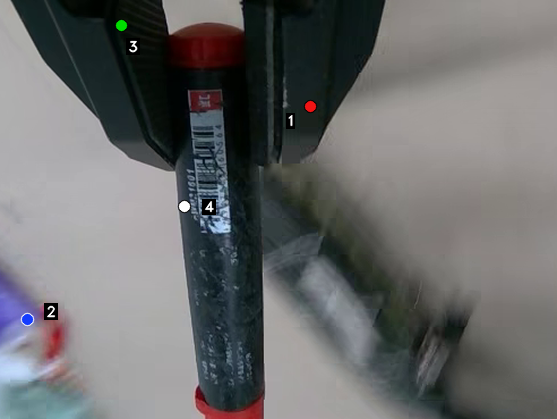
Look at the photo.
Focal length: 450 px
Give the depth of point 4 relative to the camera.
91 mm
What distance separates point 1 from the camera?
69 mm
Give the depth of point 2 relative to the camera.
508 mm
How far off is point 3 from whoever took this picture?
60 mm
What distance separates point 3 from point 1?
29 mm
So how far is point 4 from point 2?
514 mm
